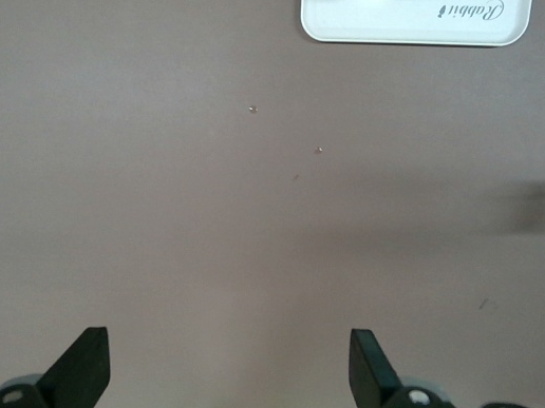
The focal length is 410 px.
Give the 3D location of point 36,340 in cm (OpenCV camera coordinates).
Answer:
(-39.4, 22.8, 66.4)

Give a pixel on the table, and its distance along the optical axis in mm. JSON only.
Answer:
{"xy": [125, 153], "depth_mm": 604}

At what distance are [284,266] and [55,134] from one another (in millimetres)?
401

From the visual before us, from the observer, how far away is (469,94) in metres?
0.590

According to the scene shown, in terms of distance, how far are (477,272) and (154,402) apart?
568mm

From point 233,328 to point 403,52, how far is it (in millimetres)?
490

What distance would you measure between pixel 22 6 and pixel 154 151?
27.5 cm

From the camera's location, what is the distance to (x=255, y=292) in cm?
64.8

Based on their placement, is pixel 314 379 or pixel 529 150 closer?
pixel 529 150

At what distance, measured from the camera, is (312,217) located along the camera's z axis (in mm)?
625

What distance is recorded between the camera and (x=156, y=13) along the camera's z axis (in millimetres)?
565

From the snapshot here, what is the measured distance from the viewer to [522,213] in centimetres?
62.5

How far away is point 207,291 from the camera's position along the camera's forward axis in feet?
2.126

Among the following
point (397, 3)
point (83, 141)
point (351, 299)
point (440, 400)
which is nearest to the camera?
point (440, 400)

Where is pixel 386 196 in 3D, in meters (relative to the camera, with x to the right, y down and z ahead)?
(0.169, -0.011, 0.619)

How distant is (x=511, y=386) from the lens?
682 mm

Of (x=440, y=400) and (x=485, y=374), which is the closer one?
(x=440, y=400)

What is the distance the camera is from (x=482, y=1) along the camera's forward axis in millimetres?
564
